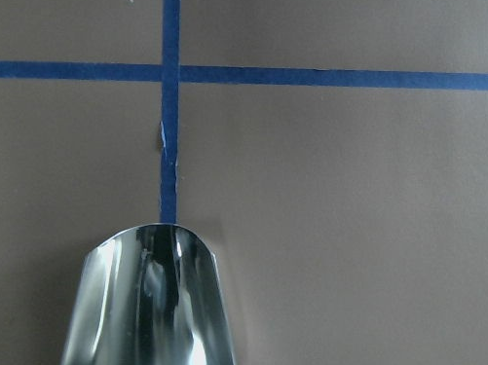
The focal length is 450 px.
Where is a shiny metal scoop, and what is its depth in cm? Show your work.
Location: (148, 337)
Edges: (73, 310), (223, 310)
Span in pixels = 223 − 73 = 150 px
Real span ≈ 8.1 cm
Depth = focal length × real span / span in pixels = 450 × 8.1 / 150 = 24.3 cm
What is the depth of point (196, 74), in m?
0.269
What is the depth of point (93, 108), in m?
0.267
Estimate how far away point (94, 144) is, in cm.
26.8
